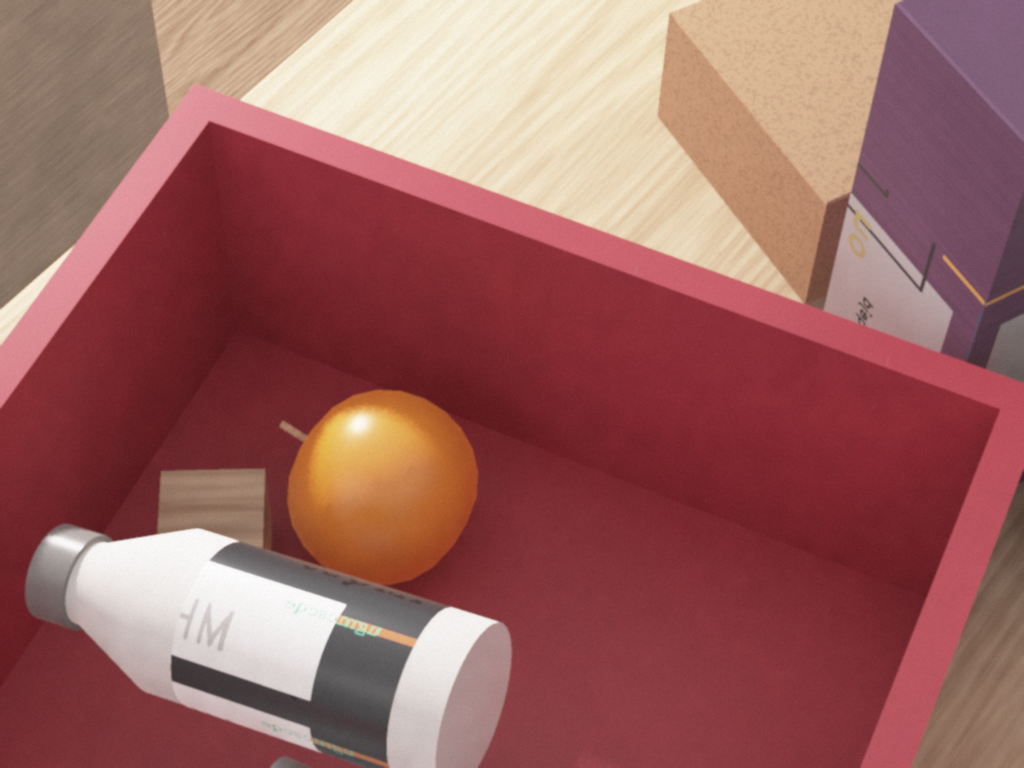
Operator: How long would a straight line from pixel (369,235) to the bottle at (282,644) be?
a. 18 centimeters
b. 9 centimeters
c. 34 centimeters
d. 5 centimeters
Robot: a
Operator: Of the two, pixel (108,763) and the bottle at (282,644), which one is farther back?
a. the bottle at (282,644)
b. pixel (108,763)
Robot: b
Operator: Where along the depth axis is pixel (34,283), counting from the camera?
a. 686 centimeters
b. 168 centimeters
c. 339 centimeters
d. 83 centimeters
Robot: d
